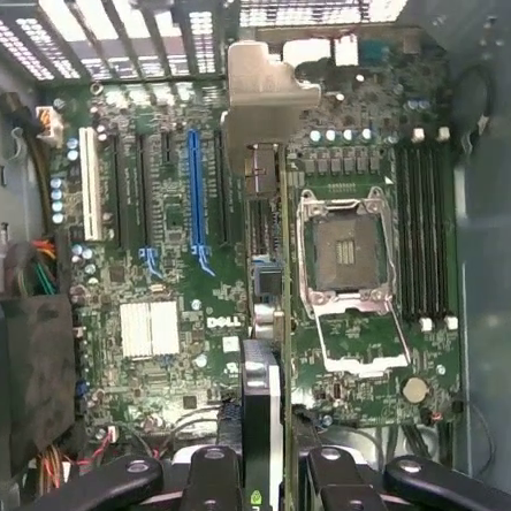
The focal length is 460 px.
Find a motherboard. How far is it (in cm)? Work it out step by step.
Position in the image: (181, 258)
Opposite edges: (70, 245), (453, 226)
Size in pixels = √((453 − 70)² + (245 − 226)²) = 383 px
Real size ≈ 30.5 cm
Depth = focal length × real size / size in pixels = 460 × 30.5 / 383 = 36.6 cm
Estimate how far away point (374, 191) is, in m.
0.362
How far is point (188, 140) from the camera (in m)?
0.355
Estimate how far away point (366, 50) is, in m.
0.352
